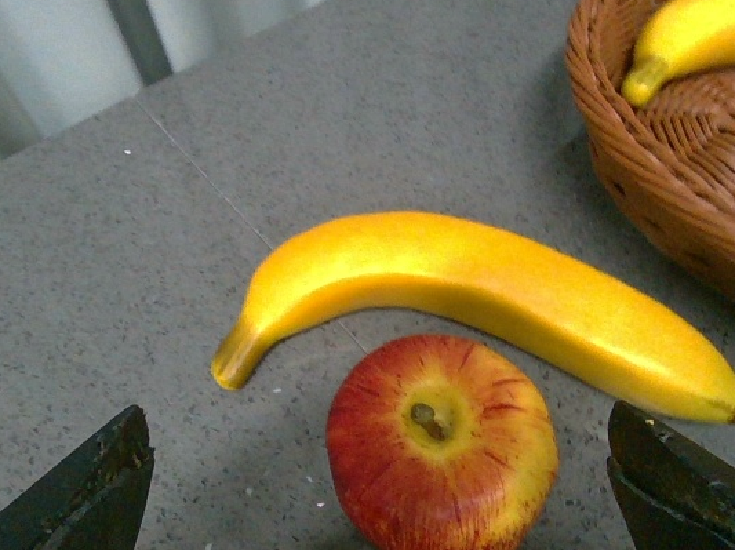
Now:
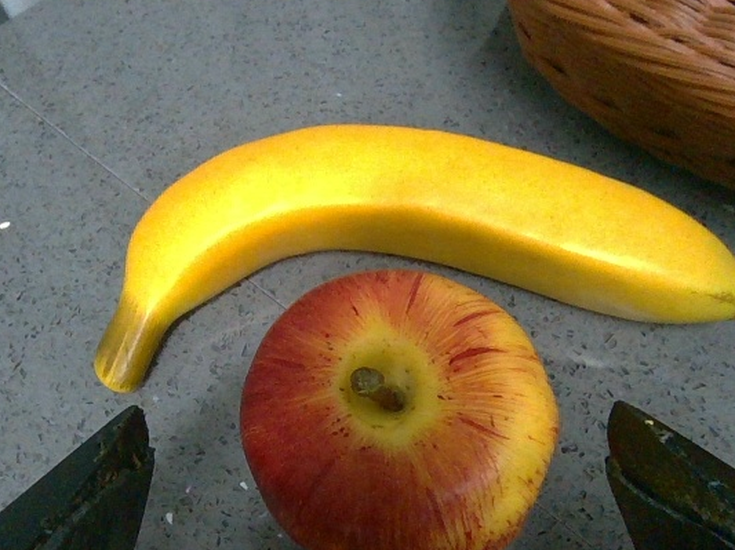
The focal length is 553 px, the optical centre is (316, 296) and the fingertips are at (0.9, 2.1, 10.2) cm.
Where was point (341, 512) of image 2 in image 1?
[390, 498]
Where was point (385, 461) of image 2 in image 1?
[426, 470]
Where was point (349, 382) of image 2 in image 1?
[409, 411]
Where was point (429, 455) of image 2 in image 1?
[458, 472]
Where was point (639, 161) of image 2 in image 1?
[678, 276]
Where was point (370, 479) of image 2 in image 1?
[414, 480]
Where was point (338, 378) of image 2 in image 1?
[402, 407]
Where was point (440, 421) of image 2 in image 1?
[470, 450]
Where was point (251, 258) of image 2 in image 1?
[343, 304]
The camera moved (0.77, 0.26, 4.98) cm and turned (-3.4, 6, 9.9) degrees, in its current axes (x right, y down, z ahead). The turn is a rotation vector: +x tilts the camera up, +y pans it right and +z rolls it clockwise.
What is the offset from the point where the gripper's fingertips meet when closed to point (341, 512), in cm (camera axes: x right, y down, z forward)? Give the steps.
Match in image 1: (390, 498)
Lens distortion: small
With the camera's turn undone = (390, 498) rotated by (3.4, -6, -9.9) degrees = (361, 449)
Parallax in y = 449 - 512 = -63 px
Pixels from centre = 449 - 296 = 153 px
Depth = (focal length * move down - pixels from centre * move ahead) / parallax = (553 * 0.26 - 153 * 4.98) / (-63) = (143.78 - 761.94) / (-63) = -618.16 / (-63) = 9.8 cm
Right of the camera = (x - centre x) * depth / focal length = (341 - 316) * 9.8 / 553 = 0.4 cm
Down from the camera = (y - centre y) * depth / focal length = (512 - 296) * 9.8 / 553 = 3.8 cm
From the fingertips = (right, down, depth) - fingertips = (0.4, 3.8, 9.8) - (0.9, 2.1, 10.2) = (-0.5, 1.7, -0.4) cm
Between the fingers? maybe
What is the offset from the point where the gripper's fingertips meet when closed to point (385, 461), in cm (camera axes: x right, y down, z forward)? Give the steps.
Match in image 1: (426, 470)
Lens distortion: small
With the camera's turn undone = (426, 470) rotated by (3.4, -6, -9.9) degrees = (390, 416)
Parallax in y = 416 - 461 = -45 px
Pixels from centre = 416 - 296 = 120 px
Depth = (focal length * move down - pixels from centre * move ahead) / parallax = (553 * 0.26 - 120 * 4.98) / (-45) = (143.78 - 597.6) / (-45) = -453.82 / (-45) = 10.1 cm
Right of the camera = (x - centre x) * depth / focal length = (385 - 316) * 10.1 / 553 = 1.3 cm
Down from the camera = (y - centre y) * depth / focal length = (461 - 296) * 10.1 / 553 = 3.0 cm
From the fingertips = (right, down, depth) - fingertips = (1.3, 3.0, 10.1) - (0.9, 2.1, 10.2) = (0.4, 0.9, -0.1) cm
Between the fingers? yes
